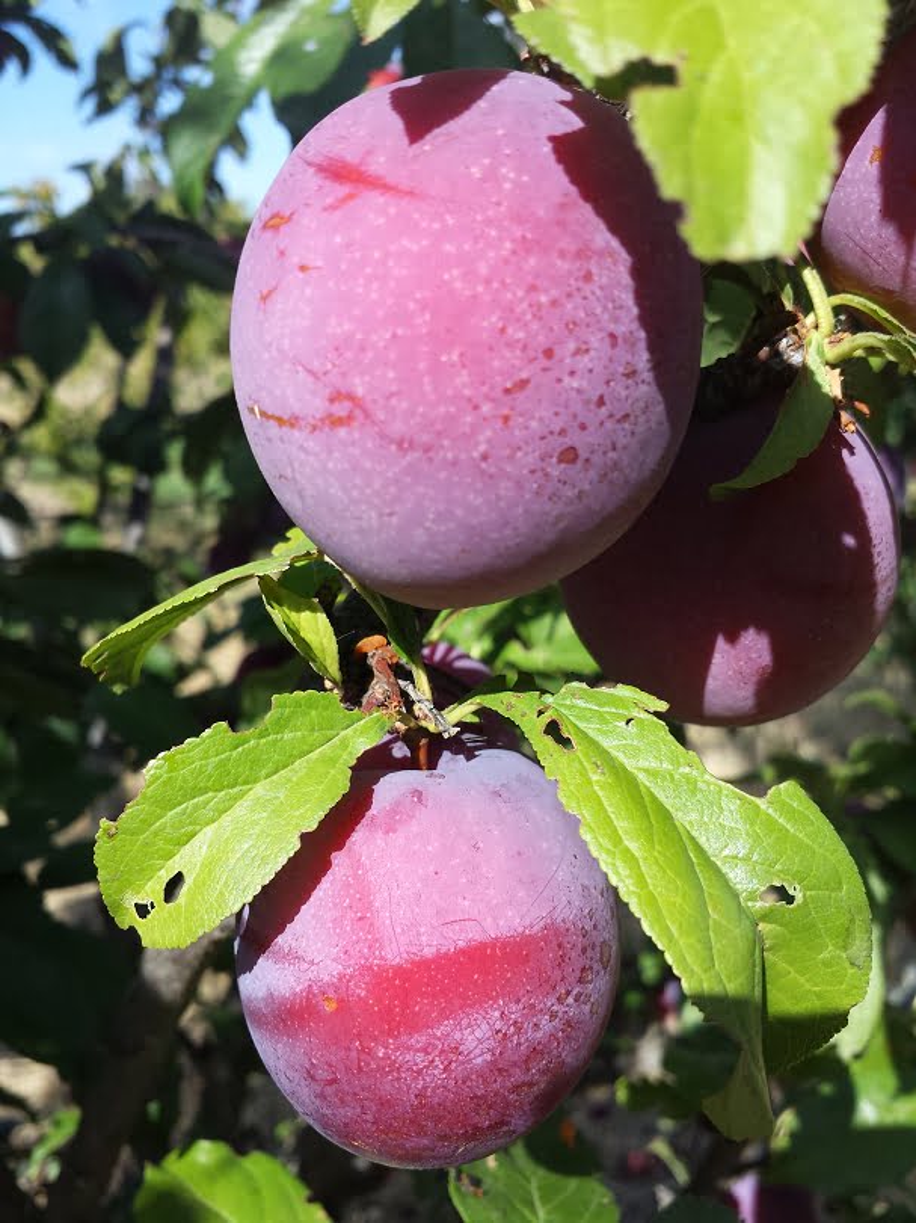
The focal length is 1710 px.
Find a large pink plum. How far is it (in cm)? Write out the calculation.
Pixel: (464, 332)
Edges: (450, 604), (482, 70)
Apparent size = √((482 - 450)² + (604 - 70)²) = 535 px
Real size ≈ 5.7 cm
Depth = focal length · real size / apparent size = 1710 · 5.7 / 535 = 18.2 cm
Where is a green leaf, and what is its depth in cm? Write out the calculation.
Pixel: (711, 884)
Edges: (571, 684), (829, 1038)
Apparent size = √((829 - 571)² + (1038 - 684)²) = 438 px
Real size ≈ 5.2 cm
Depth = focal length · real size / apparent size = 1710 · 5.2 / 438 = 20.3 cm
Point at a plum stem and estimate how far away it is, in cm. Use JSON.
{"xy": [820, 302], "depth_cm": 21.2}
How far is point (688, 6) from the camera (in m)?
0.165
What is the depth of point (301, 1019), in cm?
21.1
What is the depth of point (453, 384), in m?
0.179
